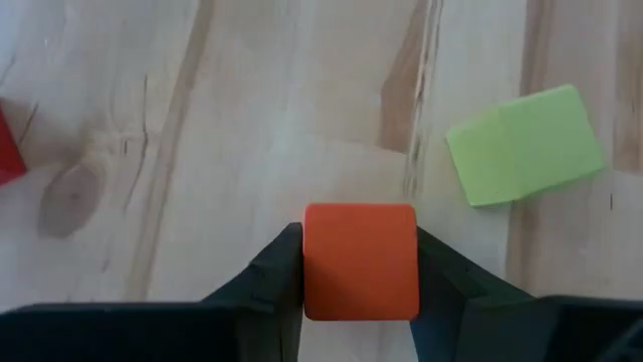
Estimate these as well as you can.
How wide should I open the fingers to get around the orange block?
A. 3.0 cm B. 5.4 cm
A.
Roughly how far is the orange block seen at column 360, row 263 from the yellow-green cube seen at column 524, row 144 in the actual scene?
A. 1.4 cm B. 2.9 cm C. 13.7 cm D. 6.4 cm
D.
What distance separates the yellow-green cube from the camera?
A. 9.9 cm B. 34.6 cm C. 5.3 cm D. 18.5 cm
A.
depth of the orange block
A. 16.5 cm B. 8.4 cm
B.
